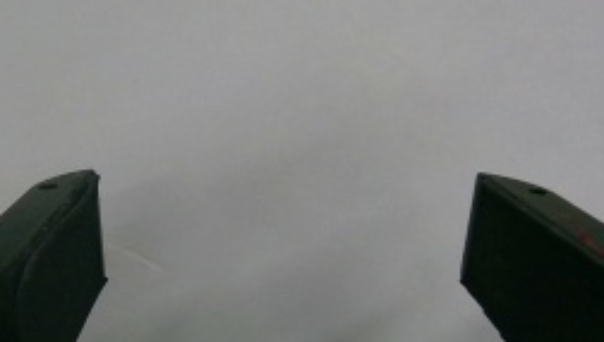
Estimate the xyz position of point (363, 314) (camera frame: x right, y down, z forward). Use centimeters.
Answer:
(1.5, 3.6, 13.2)

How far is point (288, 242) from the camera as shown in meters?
0.14

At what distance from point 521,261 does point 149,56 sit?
0.12 metres

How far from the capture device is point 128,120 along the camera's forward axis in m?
0.14

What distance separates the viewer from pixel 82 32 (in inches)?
6.14

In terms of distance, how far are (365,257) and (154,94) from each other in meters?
0.08

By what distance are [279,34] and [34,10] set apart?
7.9 centimetres

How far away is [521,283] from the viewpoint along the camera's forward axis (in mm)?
89

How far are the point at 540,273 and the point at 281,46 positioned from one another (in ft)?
0.35

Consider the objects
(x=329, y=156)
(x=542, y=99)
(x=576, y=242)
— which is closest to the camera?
(x=576, y=242)

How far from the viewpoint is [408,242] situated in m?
0.14

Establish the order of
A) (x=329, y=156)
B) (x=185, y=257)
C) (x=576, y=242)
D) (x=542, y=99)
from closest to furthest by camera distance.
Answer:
(x=576, y=242), (x=185, y=257), (x=329, y=156), (x=542, y=99)

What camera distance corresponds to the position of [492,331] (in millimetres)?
136

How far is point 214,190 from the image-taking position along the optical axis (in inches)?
5.50

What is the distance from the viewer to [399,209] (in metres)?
0.15

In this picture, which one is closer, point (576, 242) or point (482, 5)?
point (576, 242)

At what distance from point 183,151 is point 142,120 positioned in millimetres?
16

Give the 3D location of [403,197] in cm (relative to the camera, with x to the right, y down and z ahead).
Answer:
(2.7, 0.7, 14.9)

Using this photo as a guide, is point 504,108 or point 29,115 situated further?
point 504,108

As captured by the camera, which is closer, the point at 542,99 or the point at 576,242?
the point at 576,242

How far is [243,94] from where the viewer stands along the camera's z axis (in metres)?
0.15

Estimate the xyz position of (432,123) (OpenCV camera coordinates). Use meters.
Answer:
(0.038, -0.014, 0.162)

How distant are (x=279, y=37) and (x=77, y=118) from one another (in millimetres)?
68
